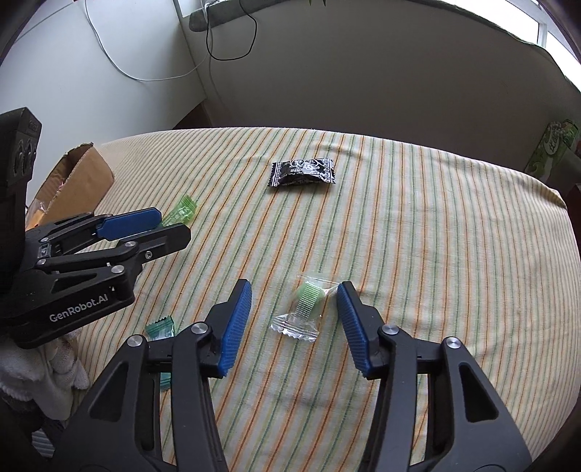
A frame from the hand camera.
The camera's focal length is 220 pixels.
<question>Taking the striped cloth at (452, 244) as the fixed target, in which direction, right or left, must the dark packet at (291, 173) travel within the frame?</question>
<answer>right</answer>
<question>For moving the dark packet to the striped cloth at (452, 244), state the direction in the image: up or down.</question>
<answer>down</answer>
